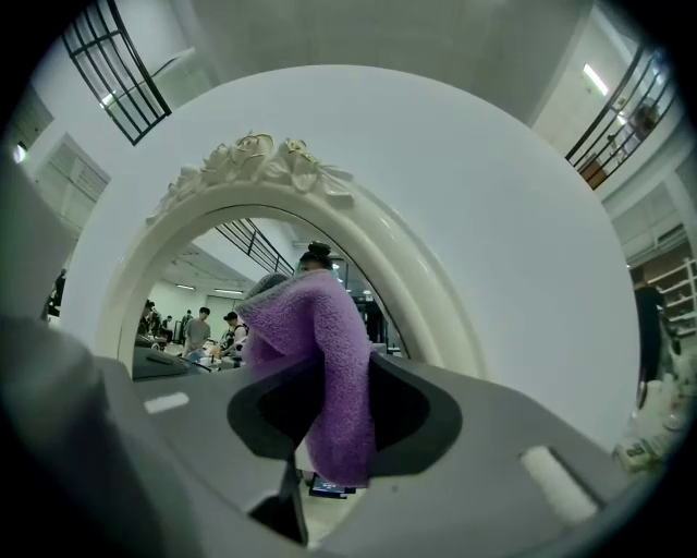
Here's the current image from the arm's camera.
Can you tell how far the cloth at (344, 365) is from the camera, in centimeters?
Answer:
The distance between the lens and the cloth at (344, 365) is 8.7 centimeters.
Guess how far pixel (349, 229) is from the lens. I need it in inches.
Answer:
Pixel (349, 229) lies at roughly 4.9 inches from the camera.
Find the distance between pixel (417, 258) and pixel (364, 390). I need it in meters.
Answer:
The real-world distance between pixel (417, 258) and pixel (364, 390) is approximately 0.094 meters.
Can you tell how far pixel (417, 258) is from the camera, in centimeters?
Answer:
In this image, the depth of pixel (417, 258) is roughly 11.3 centimeters.
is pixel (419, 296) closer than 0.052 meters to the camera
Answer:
no
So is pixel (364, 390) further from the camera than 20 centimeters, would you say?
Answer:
no
